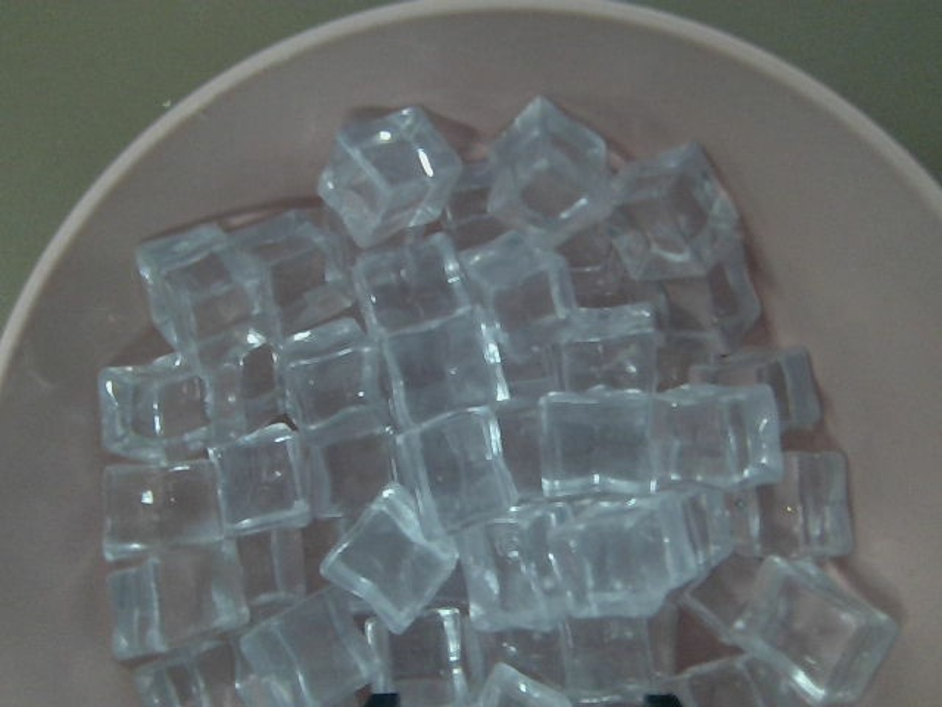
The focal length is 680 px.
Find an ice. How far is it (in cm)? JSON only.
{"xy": [390, 176], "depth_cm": 15.4}
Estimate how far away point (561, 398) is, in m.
0.156
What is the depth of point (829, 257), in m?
0.147
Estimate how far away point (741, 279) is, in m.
0.166
